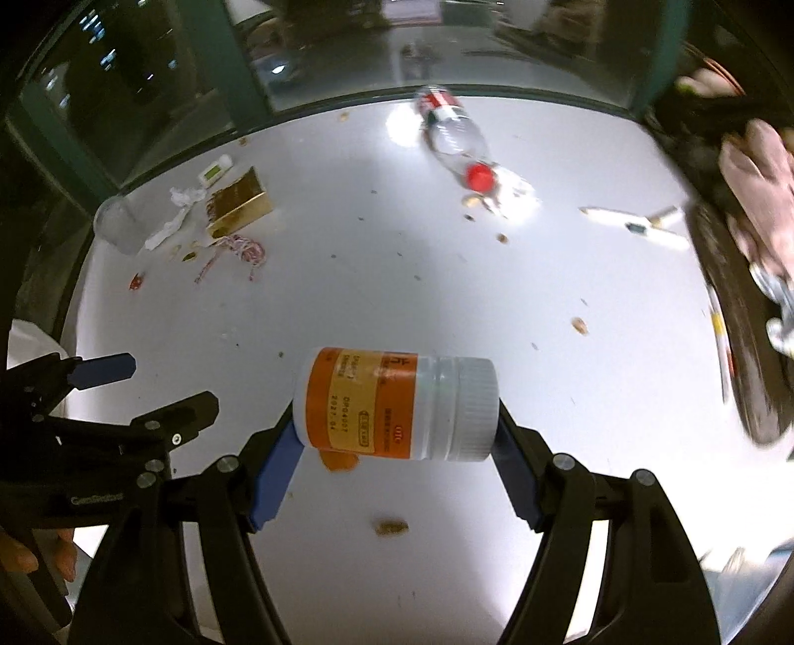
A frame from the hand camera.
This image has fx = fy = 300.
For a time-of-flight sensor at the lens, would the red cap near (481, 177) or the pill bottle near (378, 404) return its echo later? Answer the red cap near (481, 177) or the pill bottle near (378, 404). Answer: the red cap
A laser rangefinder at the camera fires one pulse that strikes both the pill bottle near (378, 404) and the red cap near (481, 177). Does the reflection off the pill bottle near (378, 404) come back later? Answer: no
